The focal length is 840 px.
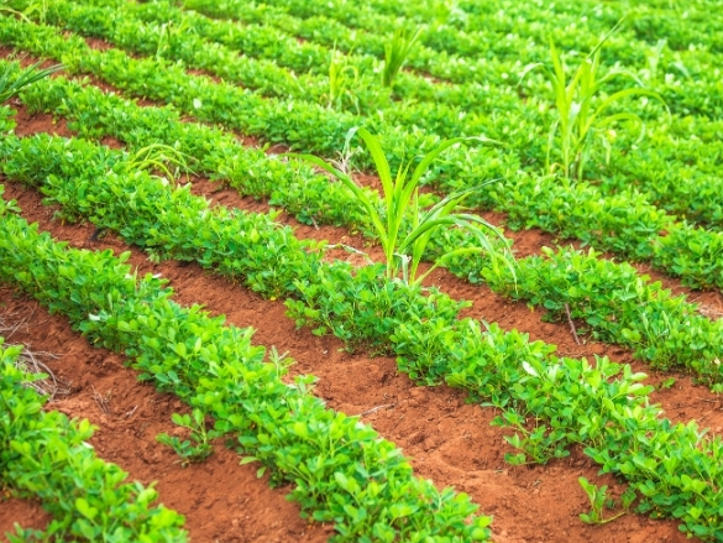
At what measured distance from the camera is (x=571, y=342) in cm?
418

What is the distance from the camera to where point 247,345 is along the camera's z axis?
364cm

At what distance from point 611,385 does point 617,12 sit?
671cm

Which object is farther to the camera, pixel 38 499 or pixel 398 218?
pixel 398 218

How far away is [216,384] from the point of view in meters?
3.38

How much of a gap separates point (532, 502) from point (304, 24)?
579 cm

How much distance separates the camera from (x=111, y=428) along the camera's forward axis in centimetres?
347

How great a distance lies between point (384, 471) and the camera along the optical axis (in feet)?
10.2

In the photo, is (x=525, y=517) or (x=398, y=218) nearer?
(x=525, y=517)

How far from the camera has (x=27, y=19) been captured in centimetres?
678

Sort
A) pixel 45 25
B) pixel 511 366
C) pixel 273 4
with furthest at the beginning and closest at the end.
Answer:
pixel 273 4 > pixel 45 25 > pixel 511 366

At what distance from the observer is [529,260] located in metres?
4.59

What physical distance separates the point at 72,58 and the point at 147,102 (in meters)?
0.68

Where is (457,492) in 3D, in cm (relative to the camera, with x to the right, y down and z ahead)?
(38, 88, 334)

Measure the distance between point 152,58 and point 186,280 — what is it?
2914 mm

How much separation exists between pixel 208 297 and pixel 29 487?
151 cm

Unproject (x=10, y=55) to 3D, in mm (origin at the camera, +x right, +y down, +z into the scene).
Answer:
(-2501, -1543, 6106)

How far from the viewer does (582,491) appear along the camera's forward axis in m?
3.35

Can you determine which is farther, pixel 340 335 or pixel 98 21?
pixel 98 21

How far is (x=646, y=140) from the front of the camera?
6.23 metres

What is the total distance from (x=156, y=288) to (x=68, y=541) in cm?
137

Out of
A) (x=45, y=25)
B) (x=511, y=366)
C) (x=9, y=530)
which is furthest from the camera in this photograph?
(x=45, y=25)

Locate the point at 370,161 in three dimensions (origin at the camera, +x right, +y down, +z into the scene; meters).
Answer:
(0.06, -0.73, 5.63)
